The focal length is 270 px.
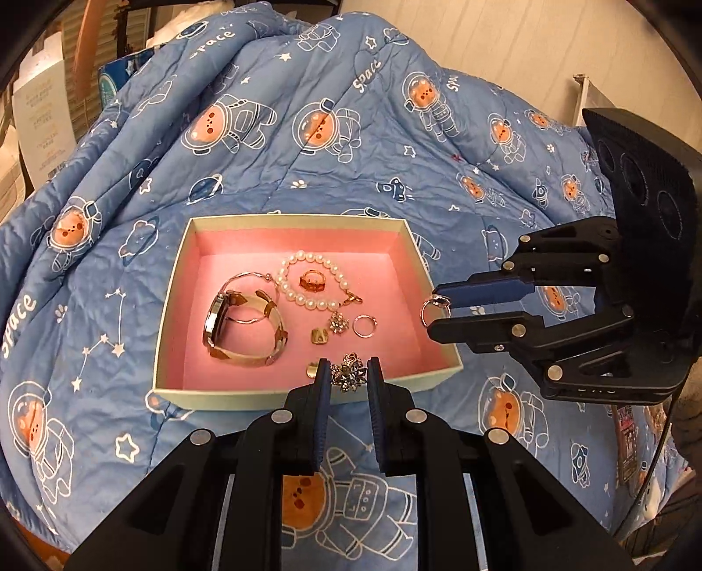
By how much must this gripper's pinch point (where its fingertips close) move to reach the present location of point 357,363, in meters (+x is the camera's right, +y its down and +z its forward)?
(0.004, -0.002, -0.003)

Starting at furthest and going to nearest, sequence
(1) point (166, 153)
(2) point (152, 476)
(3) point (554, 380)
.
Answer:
(1) point (166, 153), (3) point (554, 380), (2) point (152, 476)

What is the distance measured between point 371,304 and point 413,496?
6.50 inches

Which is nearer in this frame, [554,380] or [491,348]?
[554,380]

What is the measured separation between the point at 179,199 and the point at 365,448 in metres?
0.319

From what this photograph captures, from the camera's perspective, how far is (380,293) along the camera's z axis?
249mm

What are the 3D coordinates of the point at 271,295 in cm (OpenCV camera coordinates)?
(-6.7, 0.0, 22.3)

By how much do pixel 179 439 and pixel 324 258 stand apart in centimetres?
19.8

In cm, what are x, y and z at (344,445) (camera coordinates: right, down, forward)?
(-0.4, 10.3, 16.5)

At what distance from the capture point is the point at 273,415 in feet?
0.255

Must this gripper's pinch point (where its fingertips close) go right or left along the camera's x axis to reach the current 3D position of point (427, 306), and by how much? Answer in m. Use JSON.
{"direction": "right", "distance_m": 0.043}

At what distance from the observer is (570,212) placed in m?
0.441

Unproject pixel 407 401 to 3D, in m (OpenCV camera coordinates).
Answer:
(0.020, 0.038, 0.089)

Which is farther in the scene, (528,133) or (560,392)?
(528,133)

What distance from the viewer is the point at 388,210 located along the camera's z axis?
0.327 meters

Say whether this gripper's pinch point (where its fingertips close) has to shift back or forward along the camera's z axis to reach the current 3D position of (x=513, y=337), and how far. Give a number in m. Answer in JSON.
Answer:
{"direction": "back", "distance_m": 0.026}

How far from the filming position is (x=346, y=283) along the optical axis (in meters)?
0.240

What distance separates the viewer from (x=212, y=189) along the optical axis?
278 millimetres

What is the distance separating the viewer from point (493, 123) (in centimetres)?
38.3

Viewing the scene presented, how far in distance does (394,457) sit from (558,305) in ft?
1.251

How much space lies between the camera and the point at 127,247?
0.205 metres

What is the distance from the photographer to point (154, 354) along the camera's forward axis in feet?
0.541

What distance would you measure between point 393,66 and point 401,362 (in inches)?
16.30

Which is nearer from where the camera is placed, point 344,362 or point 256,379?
point 344,362

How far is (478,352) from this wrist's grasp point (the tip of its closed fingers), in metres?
0.066

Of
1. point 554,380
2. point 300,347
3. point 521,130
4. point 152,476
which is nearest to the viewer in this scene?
point 152,476

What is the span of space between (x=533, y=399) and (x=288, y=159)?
15.90 inches
